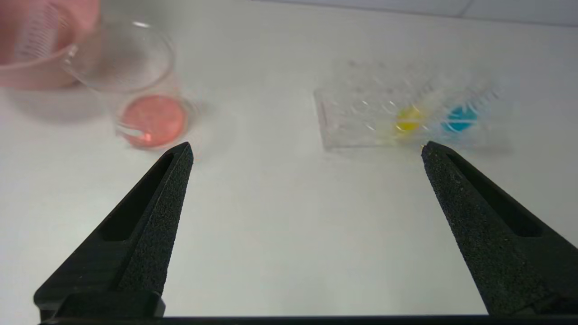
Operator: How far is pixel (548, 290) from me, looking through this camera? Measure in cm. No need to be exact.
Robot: 6
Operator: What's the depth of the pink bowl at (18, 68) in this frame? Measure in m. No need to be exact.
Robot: 0.25
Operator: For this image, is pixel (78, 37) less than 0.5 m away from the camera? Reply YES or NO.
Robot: YES.
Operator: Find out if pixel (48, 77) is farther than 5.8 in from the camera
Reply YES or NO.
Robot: YES.
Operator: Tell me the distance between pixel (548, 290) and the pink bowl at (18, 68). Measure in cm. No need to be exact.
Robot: 36
